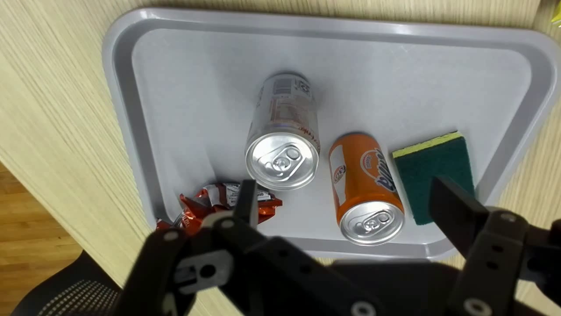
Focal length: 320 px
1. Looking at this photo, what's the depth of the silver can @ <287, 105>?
24.5 cm
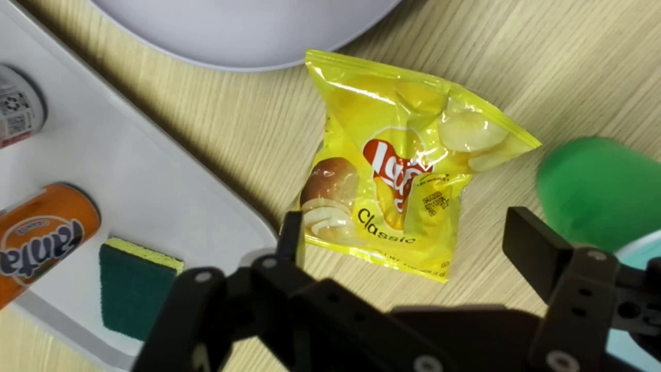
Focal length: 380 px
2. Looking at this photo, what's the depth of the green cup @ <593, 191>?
18.4 cm
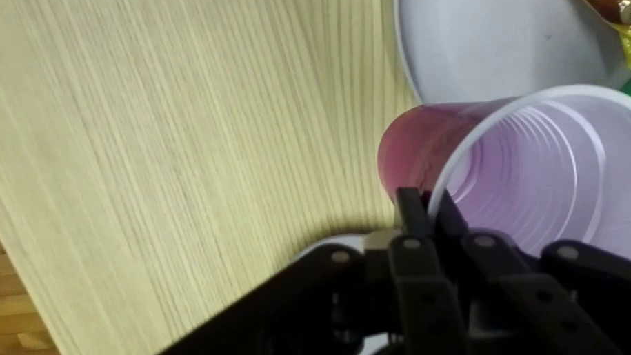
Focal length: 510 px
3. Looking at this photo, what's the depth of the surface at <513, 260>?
12.0 cm
